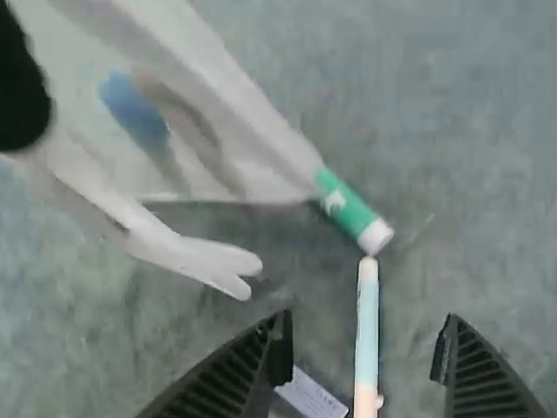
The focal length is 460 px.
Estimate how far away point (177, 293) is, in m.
0.264
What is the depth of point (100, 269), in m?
0.270
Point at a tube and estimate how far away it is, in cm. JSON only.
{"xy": [347, 209], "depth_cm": 26.8}
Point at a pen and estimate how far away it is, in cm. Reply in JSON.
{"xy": [367, 306], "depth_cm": 25.5}
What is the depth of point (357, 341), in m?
0.249
